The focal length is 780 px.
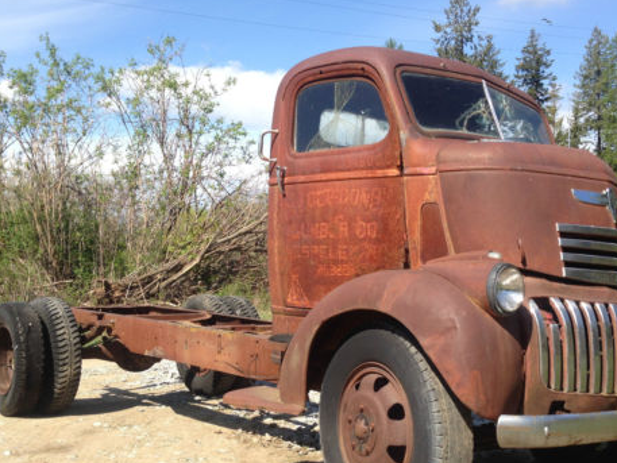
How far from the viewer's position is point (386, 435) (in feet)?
11.5

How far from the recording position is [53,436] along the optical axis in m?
5.65

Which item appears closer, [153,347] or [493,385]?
[493,385]

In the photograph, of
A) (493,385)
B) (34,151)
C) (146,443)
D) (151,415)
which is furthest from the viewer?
(34,151)

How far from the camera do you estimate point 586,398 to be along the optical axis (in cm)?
344

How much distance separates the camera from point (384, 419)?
3.55 m

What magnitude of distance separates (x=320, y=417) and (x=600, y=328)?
1449 mm

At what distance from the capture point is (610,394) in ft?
11.6

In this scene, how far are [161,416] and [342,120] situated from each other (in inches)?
123

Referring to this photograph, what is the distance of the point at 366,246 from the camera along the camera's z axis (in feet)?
14.2

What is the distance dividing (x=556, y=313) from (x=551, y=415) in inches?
18.4

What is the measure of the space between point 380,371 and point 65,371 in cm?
345

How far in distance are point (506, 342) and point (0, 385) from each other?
481 centimetres

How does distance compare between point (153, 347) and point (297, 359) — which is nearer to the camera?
point (297, 359)

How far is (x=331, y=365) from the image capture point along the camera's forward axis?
12.8 feet

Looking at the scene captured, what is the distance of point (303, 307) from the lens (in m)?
4.66

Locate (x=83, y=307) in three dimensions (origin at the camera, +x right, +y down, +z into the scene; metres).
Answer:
(-2.06, 0.69, 7.15)

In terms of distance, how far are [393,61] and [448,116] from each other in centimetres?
45

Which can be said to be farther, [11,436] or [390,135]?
[11,436]

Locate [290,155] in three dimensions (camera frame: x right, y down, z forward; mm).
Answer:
(-106, -463, 4790)

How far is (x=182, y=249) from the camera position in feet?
46.8

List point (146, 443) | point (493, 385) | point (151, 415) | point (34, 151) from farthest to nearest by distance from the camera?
1. point (34, 151)
2. point (151, 415)
3. point (146, 443)
4. point (493, 385)

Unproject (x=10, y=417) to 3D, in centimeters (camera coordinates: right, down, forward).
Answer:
(-241, 151, 631)
